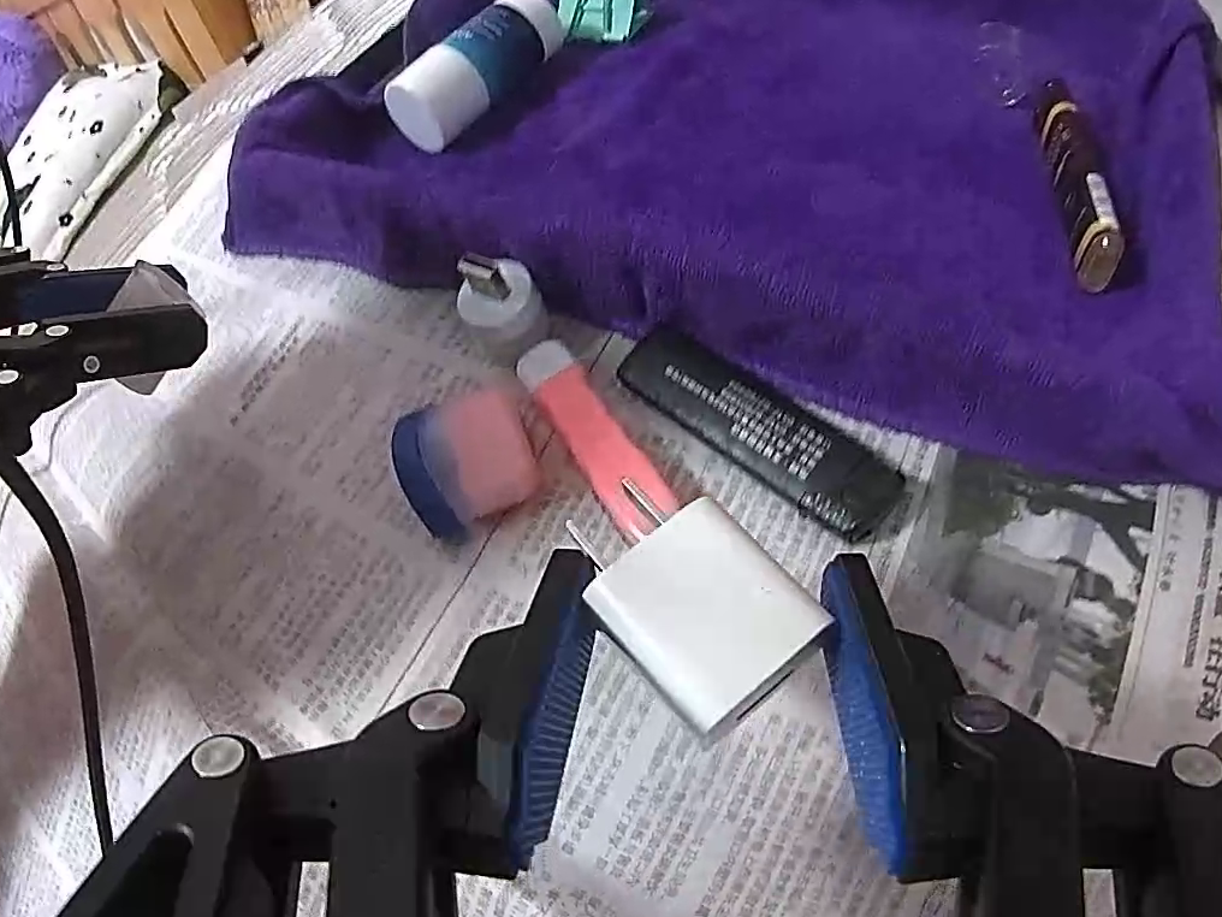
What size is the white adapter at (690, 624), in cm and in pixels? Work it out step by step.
Actual span ≈ 2.5 cm
Opposite edges: (641, 669), (769, 556)
Span in pixels = sqrt((769 - 641)^2 + (669 - 556)^2) = 171 px
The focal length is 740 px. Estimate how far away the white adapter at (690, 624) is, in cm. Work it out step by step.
Distance from the camera = focal length * actual span / span in pixels = 740 * 2.5 / 171 = 10.8 cm
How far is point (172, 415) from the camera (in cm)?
22.3
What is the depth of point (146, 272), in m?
0.170
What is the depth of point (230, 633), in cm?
17.0
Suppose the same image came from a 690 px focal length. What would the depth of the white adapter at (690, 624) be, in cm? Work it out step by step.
Distance from the camera = focal length * actual span / span in pixels = 690 * 2.5 / 171 = 10.1 cm
